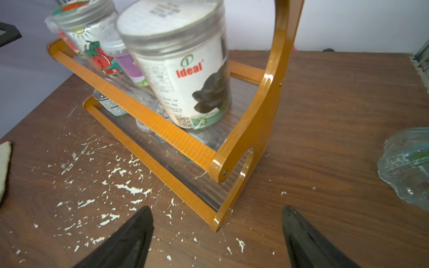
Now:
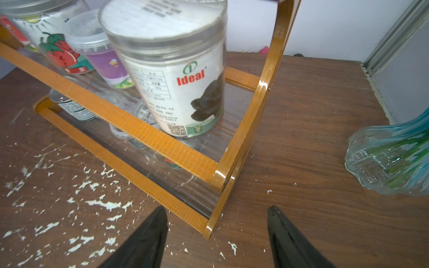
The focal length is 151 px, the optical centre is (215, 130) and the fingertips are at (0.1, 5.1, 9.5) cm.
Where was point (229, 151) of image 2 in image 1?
[228, 142]
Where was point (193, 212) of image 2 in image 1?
[203, 204]
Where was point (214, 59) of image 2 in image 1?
[210, 52]
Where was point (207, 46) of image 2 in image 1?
[201, 40]
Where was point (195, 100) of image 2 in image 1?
[196, 92]
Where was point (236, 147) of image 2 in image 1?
[235, 138]
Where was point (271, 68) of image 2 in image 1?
[275, 60]
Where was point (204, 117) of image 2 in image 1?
[207, 109]
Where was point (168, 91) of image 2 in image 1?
[170, 83]
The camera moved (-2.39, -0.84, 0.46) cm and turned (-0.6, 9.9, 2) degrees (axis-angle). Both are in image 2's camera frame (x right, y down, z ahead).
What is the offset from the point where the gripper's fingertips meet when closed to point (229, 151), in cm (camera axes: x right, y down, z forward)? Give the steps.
In image 1: (228, 142)
Lens distortion: small
Without the rotation = (228, 142) rotated by (0.6, -9.9, -2) degrees = (202, 140)
Parallax in x = 202 - 229 = -27 px
Pixels from centre = 202 - 215 = -13 px
Depth = (focal length × move right - pixels from centre × move ahead) / parallax = (151 × (-2.39) - (-13) × 0.46) / (-27) = (-360.89 - (-5.98)) / (-27) = -354.91 / (-27) = 13.1 cm
Right of the camera = (x - centre x) × depth / focal length = (229 - 215) × 13.1 / 151 = 1.2 cm
Down from the camera = (y - centre y) × depth / focal length = (151 - 130) × 13.1 / 151 = 1.8 cm
Offset = (right, down, depth) - fingertips = (1.2, 1.8, 13.1) - (0.1, 5.1, 9.5) = (1.1, -3.3, 3.6) cm
If I closed now, would that point be between the fingertips? no
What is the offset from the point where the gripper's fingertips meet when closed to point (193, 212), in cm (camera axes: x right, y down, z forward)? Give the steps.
In image 1: (203, 204)
Lens distortion: small
Without the rotation = (203, 204) rotated by (0.6, -9.9, -2) degrees = (179, 205)
Parallax in x = 179 - 193 = -14 px
Pixels from centre = 179 - 215 = -36 px
Depth = (focal length × move right - pixels from centre × move ahead) / parallax = (151 × (-2.39) - (-36) × 0.46) / (-14) = (-360.89 - (-16.56)) / (-14) = -344.33 / (-14) = 24.6 cm
Right of the camera ≈ -3.6 cm
Down from the camera ≈ 12.5 cm
Offset = (right, down, depth) - fingertips = (-3.6, 12.5, 24.6) - (0.1, 5.1, 9.5) = (-3.7, 7.4, 15.1) cm
If I closed now, would that point be between the fingertips? no
